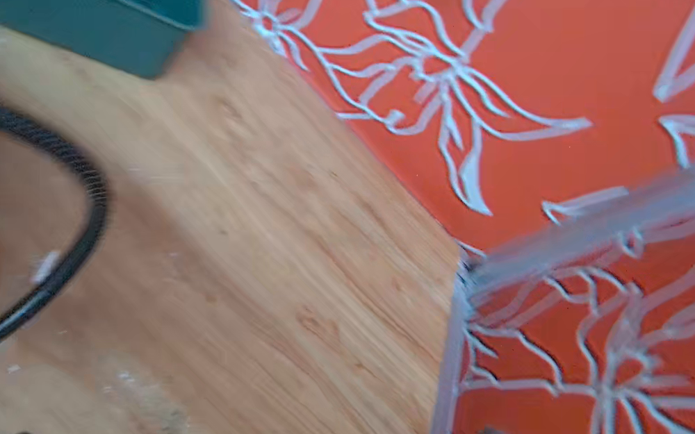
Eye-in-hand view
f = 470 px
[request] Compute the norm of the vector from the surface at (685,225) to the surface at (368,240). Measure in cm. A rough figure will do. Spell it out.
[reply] thirty-three centimetres
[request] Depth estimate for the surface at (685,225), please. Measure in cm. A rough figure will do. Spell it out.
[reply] fifty-seven centimetres
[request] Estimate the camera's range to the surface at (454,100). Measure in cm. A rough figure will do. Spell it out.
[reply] sixty-two centimetres
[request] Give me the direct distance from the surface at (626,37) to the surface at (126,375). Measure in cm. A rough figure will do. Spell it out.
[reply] fifty-six centimetres
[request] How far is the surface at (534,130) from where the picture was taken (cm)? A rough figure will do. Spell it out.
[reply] sixty-two centimetres
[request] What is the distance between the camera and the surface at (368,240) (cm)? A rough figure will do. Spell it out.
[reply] fifty-six centimetres
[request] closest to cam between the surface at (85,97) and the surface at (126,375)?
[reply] the surface at (126,375)
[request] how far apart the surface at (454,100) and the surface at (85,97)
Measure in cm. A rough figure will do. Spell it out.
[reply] forty-four centimetres
